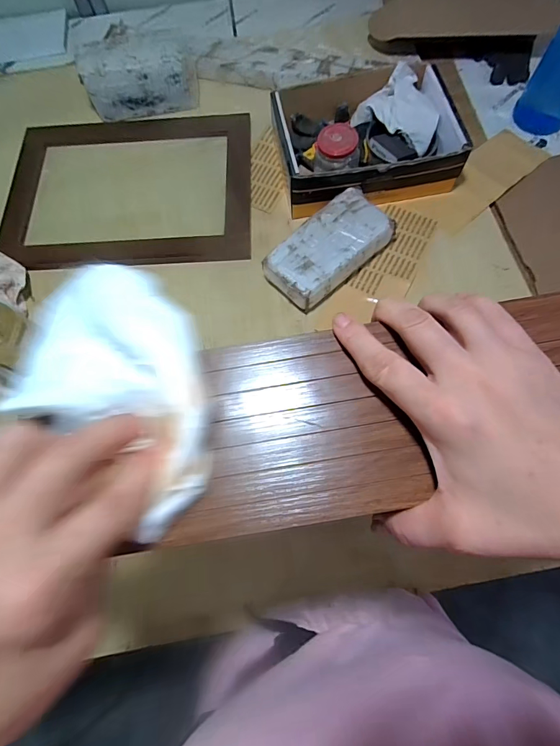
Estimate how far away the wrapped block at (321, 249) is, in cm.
62.2
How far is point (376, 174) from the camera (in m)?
0.621
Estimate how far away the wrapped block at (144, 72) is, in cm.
76.1
